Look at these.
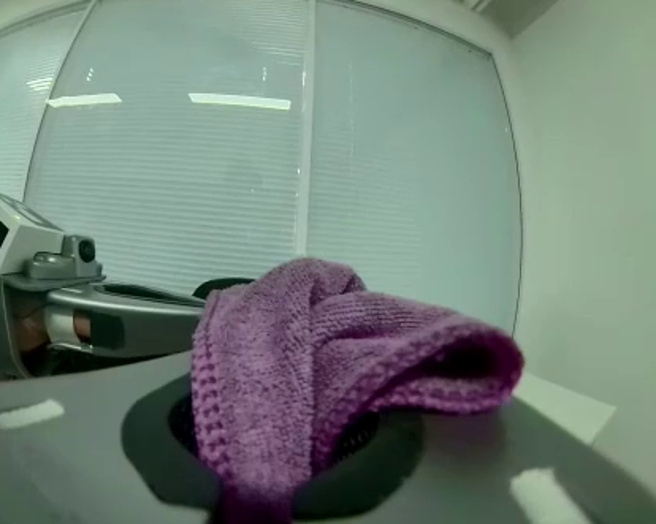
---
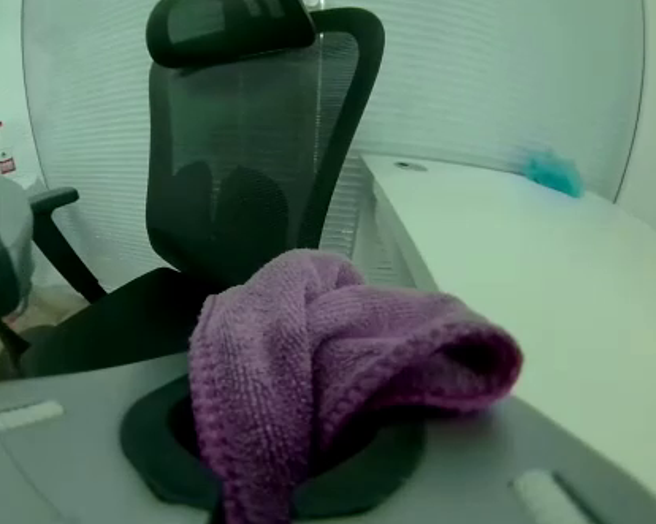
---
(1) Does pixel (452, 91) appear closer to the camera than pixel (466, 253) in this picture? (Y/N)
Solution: N
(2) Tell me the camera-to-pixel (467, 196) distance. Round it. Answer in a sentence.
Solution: Measured from the camera, pixel (467, 196) is 13 in away.
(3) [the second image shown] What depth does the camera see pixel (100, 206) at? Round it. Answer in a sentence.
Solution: Looking through the camera, pixel (100, 206) is about 24 in away.
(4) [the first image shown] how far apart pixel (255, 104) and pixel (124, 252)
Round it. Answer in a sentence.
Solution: As the crow flies, pixel (255, 104) to pixel (124, 252) is 27 in.
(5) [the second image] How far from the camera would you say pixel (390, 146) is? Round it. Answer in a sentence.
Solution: The distance from the camera to pixel (390, 146) is 20 in.
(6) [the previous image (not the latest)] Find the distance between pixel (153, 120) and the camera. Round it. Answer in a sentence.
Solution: Looking through the camera, pixel (153, 120) is about 23 in away.
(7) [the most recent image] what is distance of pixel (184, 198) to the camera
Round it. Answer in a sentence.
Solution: The z-distance from the camera to pixel (184, 198) is 17 in.
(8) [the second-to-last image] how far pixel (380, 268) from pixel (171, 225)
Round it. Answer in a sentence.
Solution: Going straight from pixel (380, 268) to pixel (171, 225) covers 28 in.
